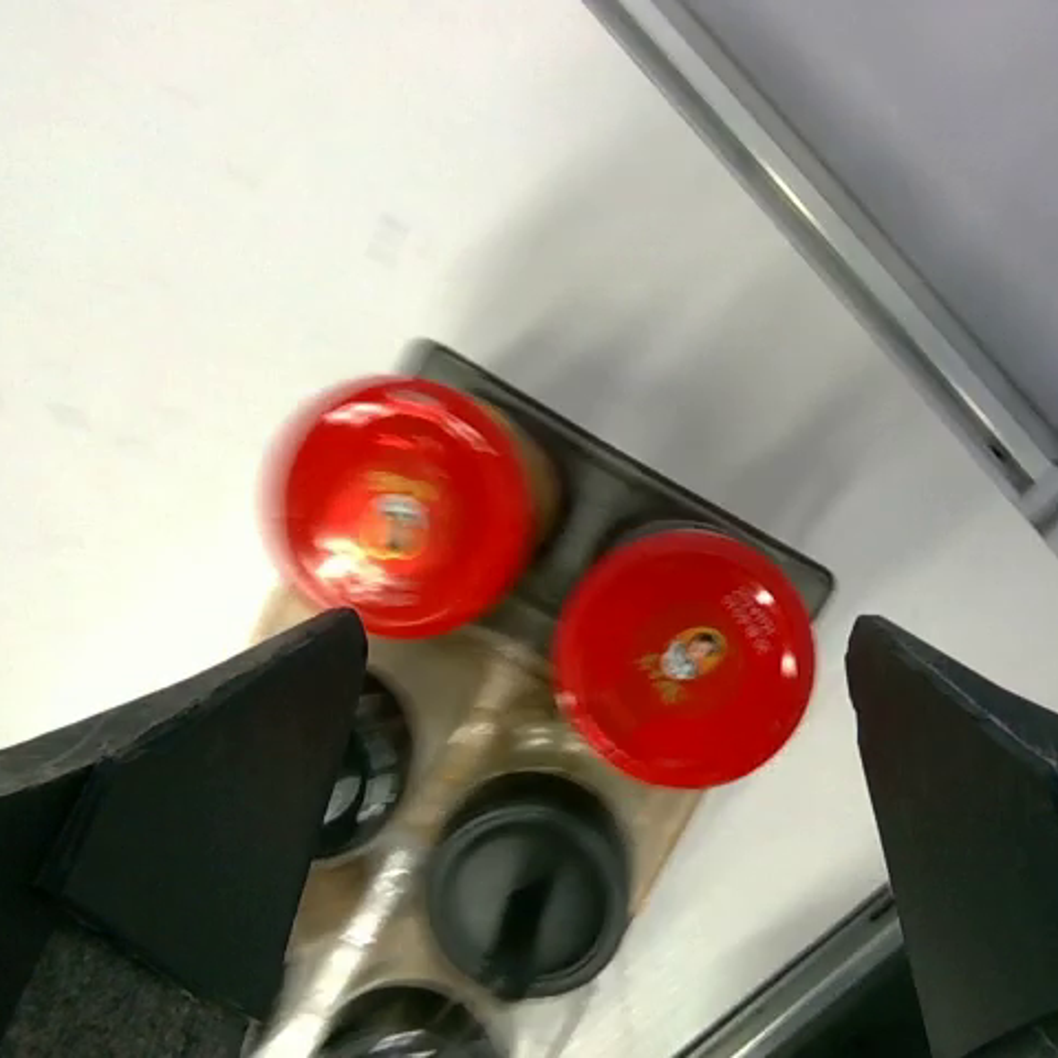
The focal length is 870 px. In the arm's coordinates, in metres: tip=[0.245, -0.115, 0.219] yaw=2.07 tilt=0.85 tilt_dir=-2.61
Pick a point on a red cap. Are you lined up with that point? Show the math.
Red cap: pixel (686, 649)
Spot straight below the gripper: (627, 591)
Offset right in the picture ≈ 0.015 m
Offset up in the picture ≈ -0.015 m
Picture right, in the arm's axes = (cos(yaw), sin(yaw)) = (cos(2.07), sin(2.07)) = (-0.479, 0.878)
Picture up, in the arm's axes = (-sin(yaw), cos(yaw)) = (-0.878, -0.479)
Move = offset right × picture right + offset up × picture up = 0.015 × (-0.479, 0.878) + (-0.015) × (-0.878, -0.479) = (0.006, 0.020) m
New position = tip + move = (0.245, -0.115) + (0.006, 0.020) = (0.251, -0.095) m
Length of the move = √(0.006² + 0.020²) = 0.021 m
Lined up (within 0.02 m)? 0.021 ≥ 0.02, so no
